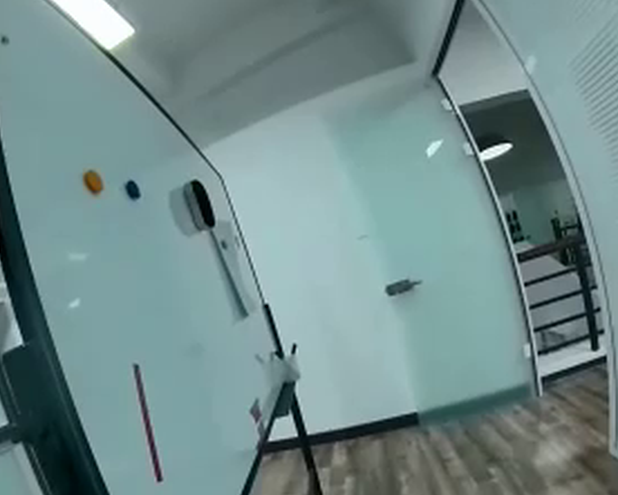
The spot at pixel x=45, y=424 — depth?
6.4 inches

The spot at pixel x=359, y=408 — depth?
94.0 inches

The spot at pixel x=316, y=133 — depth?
104.1 inches

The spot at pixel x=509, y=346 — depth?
91.2 inches

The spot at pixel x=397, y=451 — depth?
80.1 inches

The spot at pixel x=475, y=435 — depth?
77.8 inches

